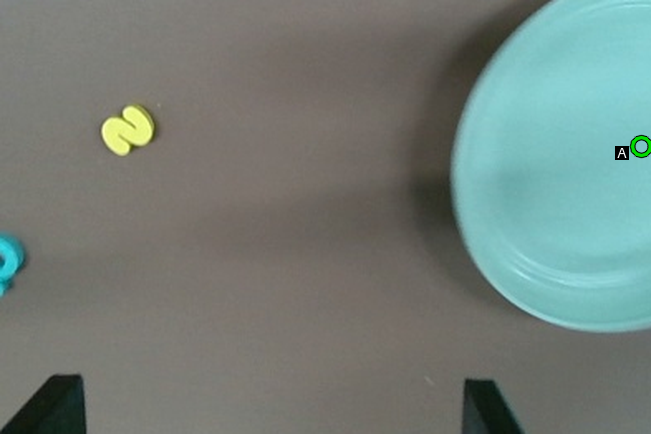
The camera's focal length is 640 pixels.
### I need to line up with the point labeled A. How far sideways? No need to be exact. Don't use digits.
right: nineteen centimetres

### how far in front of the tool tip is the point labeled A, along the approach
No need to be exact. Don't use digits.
nineteen centimetres

